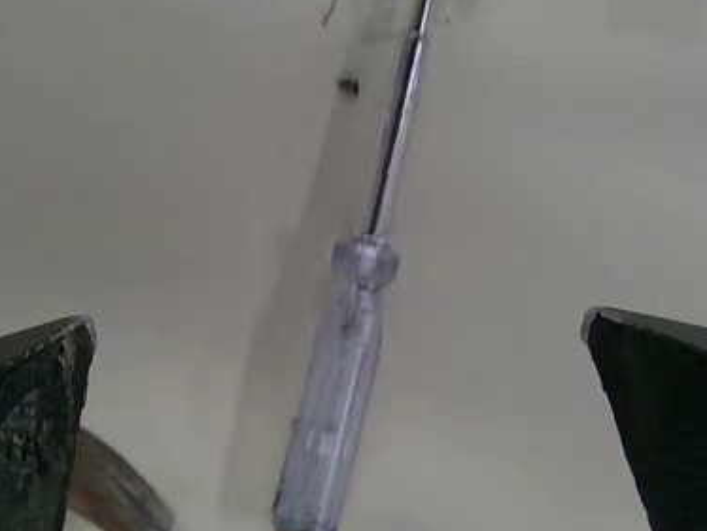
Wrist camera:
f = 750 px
What is the distance between pixel (320, 325) and pixel (430, 55), measured point to point?
A) 4 inches B) 6 inches C) 2 inches D) 3 inches
C
Is pixel (36, 450) nearer the camera than pixel (320, 325), or is it the reverse?
A) pixel (36, 450) B) pixel (320, 325)
A
From where the camera stands, is pixel (227, 371) or pixel (46, 331) closer?
A) pixel (227, 371) B) pixel (46, 331)
B
